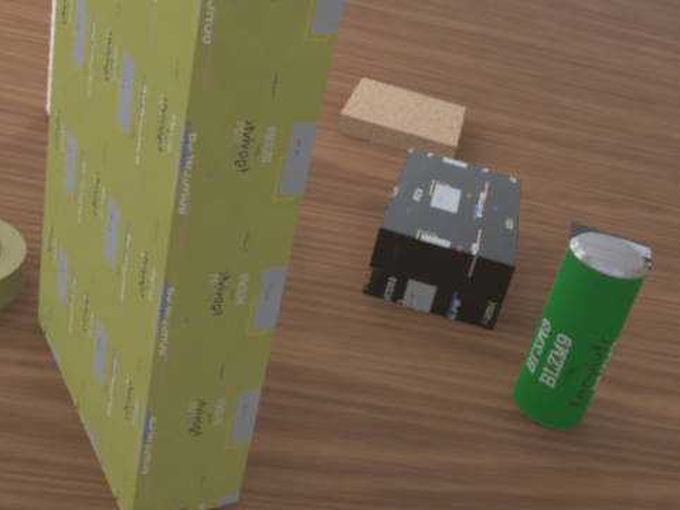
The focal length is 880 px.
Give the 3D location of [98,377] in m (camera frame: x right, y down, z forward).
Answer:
(-0.128, 0.065, 0.486)

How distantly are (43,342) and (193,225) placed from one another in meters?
0.245

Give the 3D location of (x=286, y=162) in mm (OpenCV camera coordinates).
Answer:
(-23, -40, 383)

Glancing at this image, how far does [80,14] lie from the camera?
45.4cm

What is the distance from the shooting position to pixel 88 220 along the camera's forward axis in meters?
0.474

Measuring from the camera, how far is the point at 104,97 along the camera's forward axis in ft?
1.420

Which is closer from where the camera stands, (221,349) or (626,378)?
(221,349)

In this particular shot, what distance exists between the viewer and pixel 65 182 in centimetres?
50.6

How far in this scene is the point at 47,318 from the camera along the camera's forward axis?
0.572 metres

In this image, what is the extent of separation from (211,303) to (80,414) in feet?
0.544

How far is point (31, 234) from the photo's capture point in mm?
679

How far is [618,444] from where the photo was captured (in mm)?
601

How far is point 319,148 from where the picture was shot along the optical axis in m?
0.928

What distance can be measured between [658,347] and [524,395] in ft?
0.619

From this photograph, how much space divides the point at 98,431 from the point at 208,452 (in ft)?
0.241

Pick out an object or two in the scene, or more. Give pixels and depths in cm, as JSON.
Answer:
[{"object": "box", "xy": [401, 119], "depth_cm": 98.7}]

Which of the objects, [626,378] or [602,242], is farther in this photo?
[626,378]
